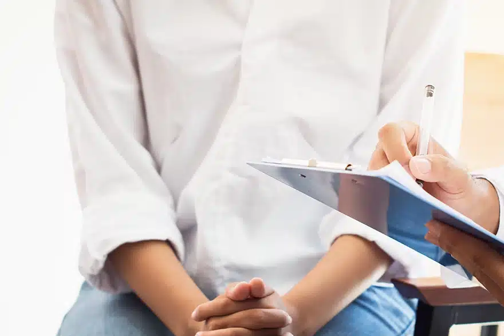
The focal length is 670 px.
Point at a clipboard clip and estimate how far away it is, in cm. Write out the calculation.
Position in the image: (312, 163)
Edge pixels: (262, 159), (359, 168)
Apparent span = √((359 - 262)² + (168 - 159)²) = 97 px
Actual span ≈ 8.8 cm
Distance from the camera = focal length × actual span / apparent span = 670 × 8.8 / 97 = 60.8 cm
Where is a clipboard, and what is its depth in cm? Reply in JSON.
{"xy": [388, 206], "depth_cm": 58.6}
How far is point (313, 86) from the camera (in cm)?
90.2
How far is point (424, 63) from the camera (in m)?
0.91
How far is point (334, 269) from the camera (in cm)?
80.9
